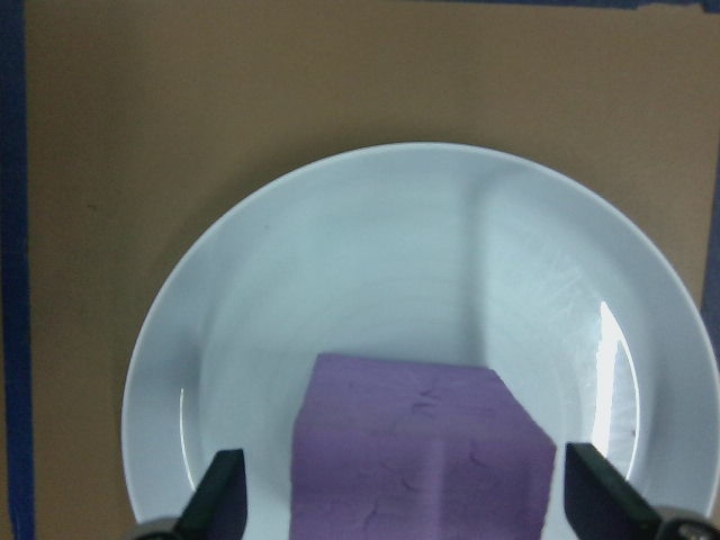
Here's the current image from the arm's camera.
Find the distance between the purple block seen at 421,449 and the white plate seen at 371,259.
=> approximately 6.9 cm
Find the distance between pixel 185,78 and pixel 163,447.
=> approximately 12.6 cm
Find the distance between pixel 205,224 and pixel 394,158.
=> approximately 6.9 cm
Find the distance between pixel 471,59 and pixel 561,147.
=> approximately 4.2 cm
Is it pixel 394,158 or the purple block seen at 421,449 that's farther from the camera?
=> pixel 394,158
What's the range from the camera to the white plate seen at 371,259?
=> approximately 17.4 cm
Compute the depth of pixel 561,147 in camera coordinates.
=> approximately 17.3 cm
From where this photo was taken, how far away is pixel 185,78?
=> approximately 17.4 cm
